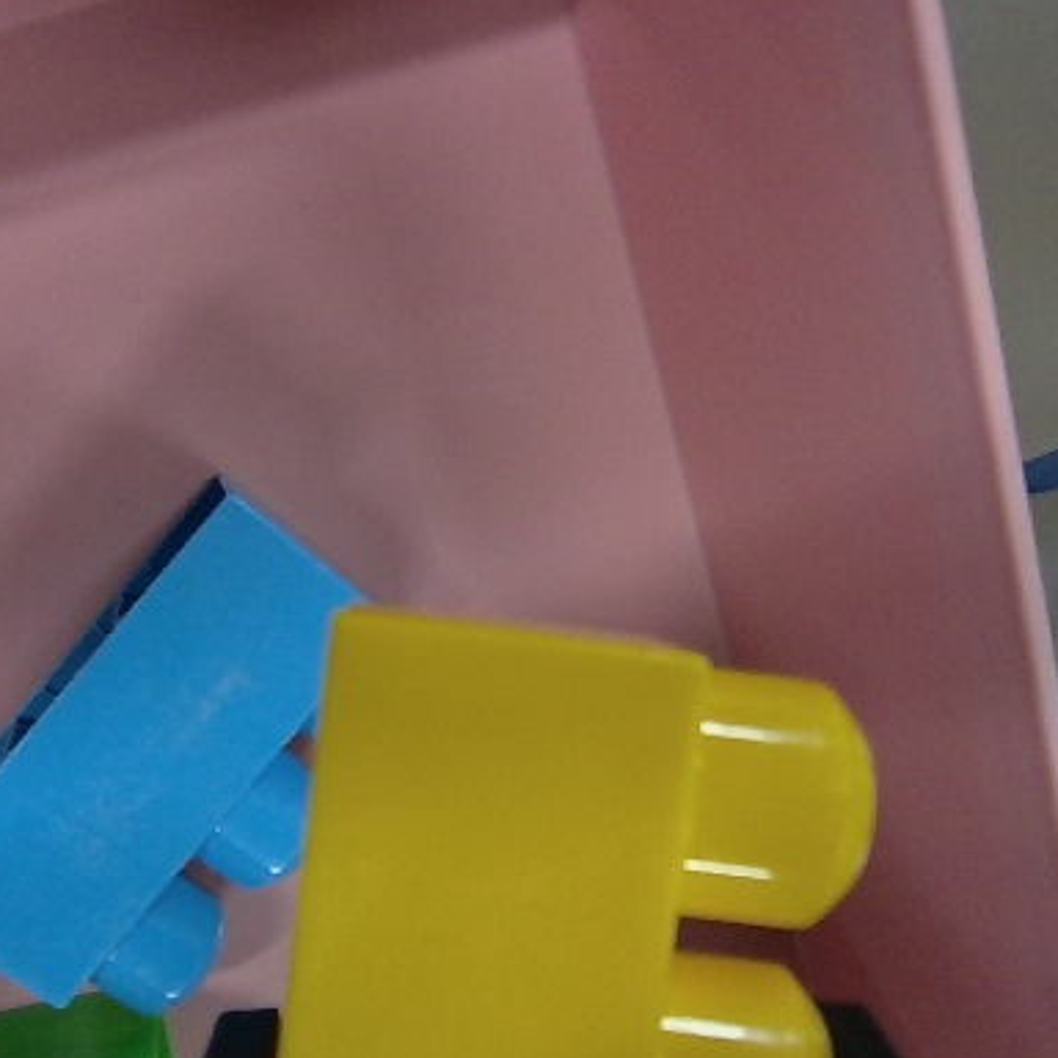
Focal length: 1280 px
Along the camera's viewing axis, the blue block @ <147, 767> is 23.1 cm out.
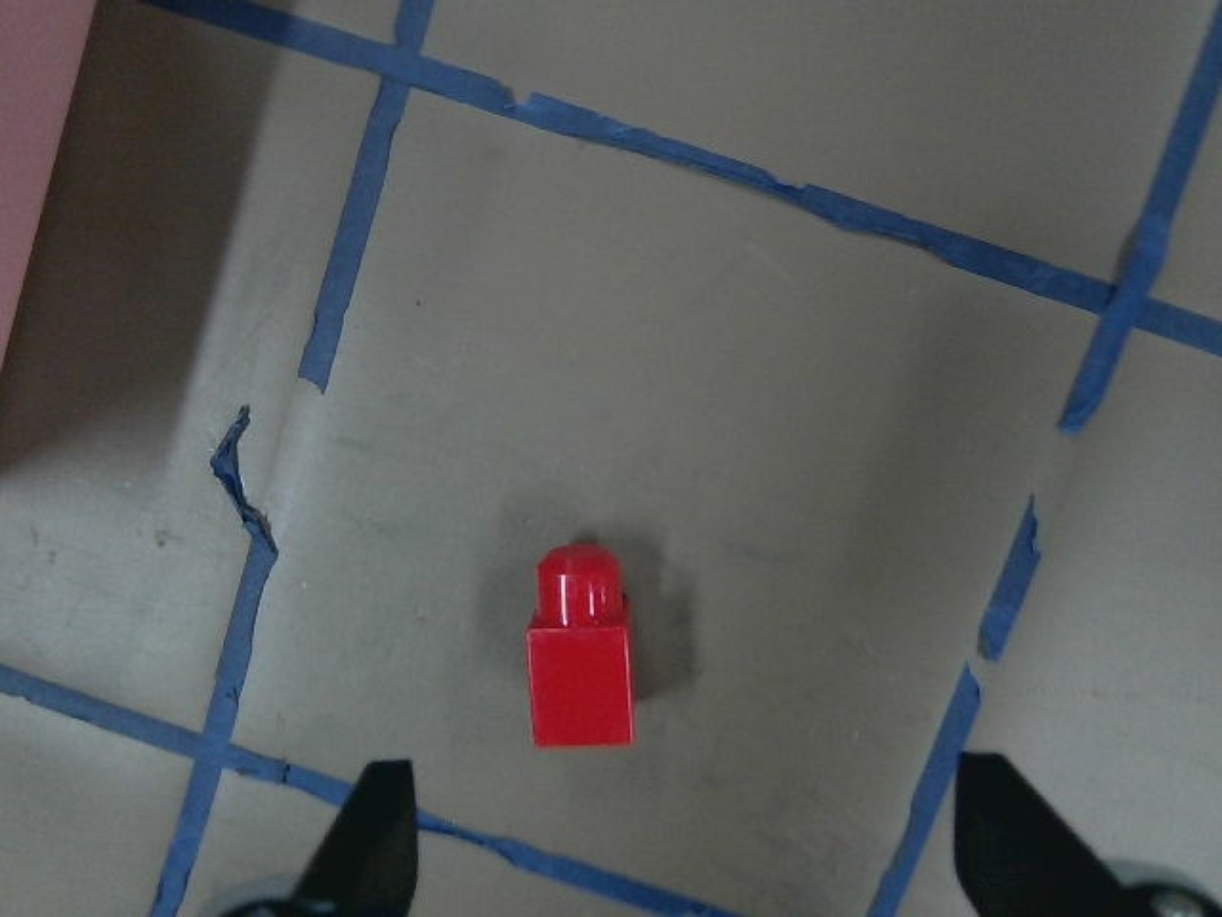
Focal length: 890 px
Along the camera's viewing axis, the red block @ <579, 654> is 26.6 cm out.
